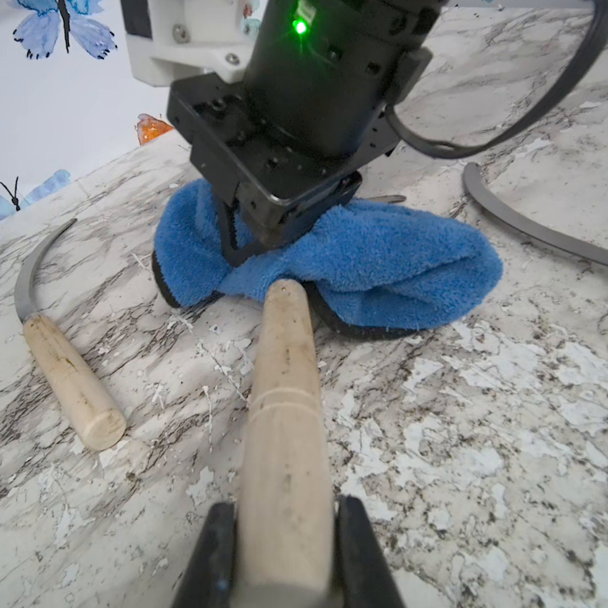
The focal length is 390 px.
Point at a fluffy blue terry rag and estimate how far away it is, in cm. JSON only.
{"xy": [381, 270], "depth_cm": 17.9}
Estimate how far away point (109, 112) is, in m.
0.505
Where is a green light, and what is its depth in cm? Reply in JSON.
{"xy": [300, 26], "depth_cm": 12.5}
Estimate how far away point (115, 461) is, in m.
0.208
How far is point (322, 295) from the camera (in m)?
0.213
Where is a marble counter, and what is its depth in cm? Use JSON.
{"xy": [547, 486], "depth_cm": 15.5}
